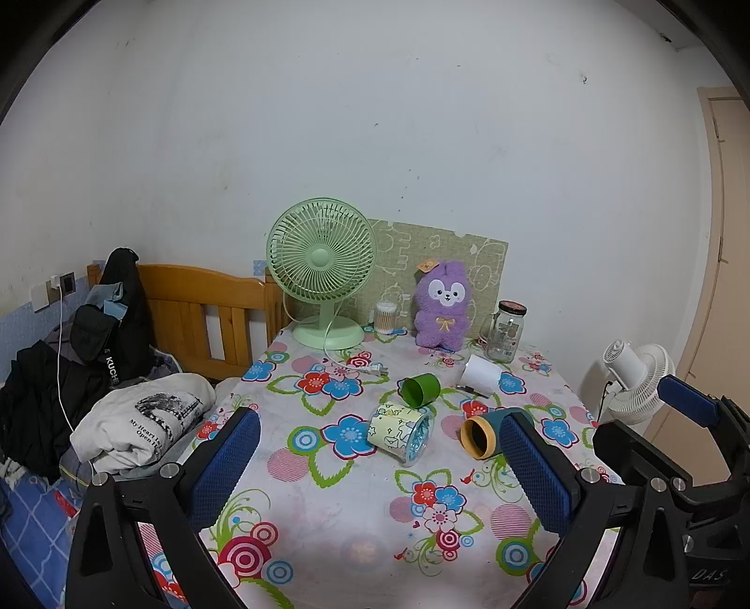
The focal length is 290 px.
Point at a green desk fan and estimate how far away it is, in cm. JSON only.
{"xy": [324, 276], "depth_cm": 53.9}
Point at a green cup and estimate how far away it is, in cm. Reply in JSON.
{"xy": [420, 388], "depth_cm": 49.3}
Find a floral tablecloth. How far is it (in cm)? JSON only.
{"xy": [328, 506], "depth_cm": 28.0}
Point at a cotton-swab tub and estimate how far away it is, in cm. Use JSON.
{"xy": [387, 315], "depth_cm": 73.8}
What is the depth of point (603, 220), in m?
0.641
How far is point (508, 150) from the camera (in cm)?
60.2
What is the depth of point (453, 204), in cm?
67.1
